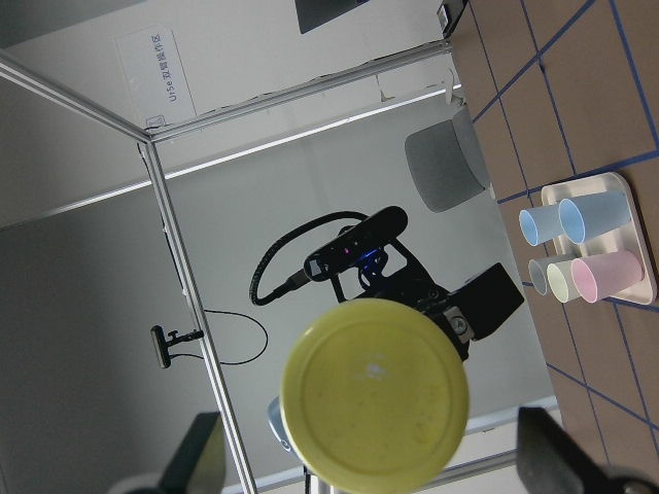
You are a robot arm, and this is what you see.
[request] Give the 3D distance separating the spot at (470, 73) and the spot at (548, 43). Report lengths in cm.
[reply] Around 43.2 cm, point to point.
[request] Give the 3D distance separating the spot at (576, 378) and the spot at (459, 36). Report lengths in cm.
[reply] Around 91.7 cm, point to point.
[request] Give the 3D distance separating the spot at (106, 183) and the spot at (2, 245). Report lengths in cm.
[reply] Around 70.7 cm, point to point.
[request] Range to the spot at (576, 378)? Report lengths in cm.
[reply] 116.5 cm.
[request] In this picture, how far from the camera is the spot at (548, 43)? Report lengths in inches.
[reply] Somewhere near 33.1 in.
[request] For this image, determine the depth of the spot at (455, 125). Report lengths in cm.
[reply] 216.7 cm or so.
